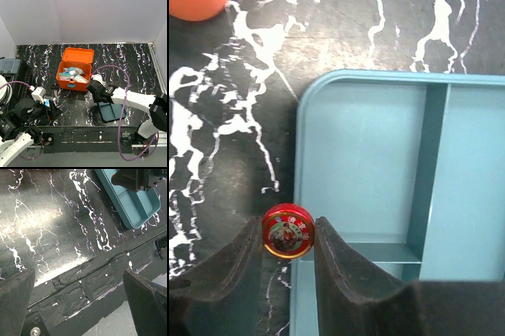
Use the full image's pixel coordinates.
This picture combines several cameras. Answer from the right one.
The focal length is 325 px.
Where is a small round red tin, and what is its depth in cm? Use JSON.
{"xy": [289, 229], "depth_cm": 14.2}
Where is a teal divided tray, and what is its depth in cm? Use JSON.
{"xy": [364, 149], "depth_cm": 19.9}
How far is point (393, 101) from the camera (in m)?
0.192
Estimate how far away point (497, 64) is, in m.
0.190
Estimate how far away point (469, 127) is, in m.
0.198
